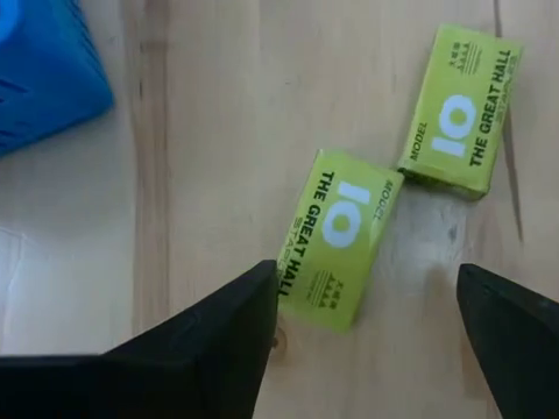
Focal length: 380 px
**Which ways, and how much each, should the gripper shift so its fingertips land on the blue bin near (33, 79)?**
87 mm left, then 55 mm up, then 4 mm forward

